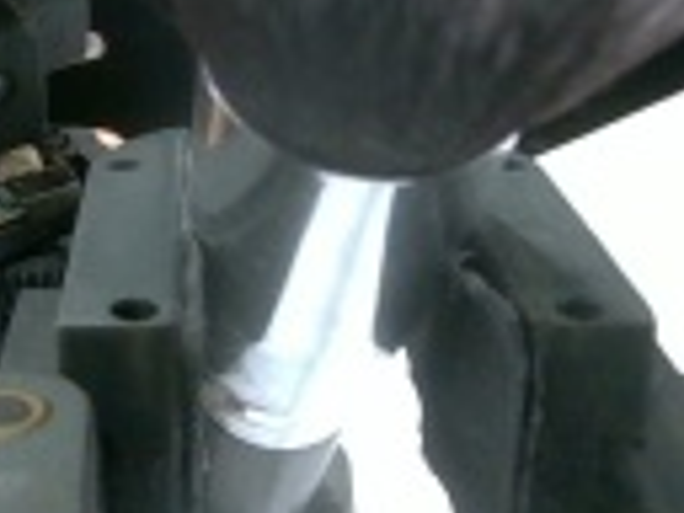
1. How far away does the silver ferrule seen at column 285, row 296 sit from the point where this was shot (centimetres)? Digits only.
9.0
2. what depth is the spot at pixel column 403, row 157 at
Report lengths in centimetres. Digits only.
7.4
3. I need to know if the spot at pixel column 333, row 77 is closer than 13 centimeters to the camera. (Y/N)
Y
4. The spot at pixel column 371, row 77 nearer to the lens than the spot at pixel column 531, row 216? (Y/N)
Y
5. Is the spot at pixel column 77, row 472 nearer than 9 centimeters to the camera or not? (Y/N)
Y
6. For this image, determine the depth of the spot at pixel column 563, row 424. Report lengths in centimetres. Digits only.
7.7
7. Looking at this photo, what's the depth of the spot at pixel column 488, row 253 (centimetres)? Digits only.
8.8
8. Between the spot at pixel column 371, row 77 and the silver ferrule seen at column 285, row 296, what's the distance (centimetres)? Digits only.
2.7
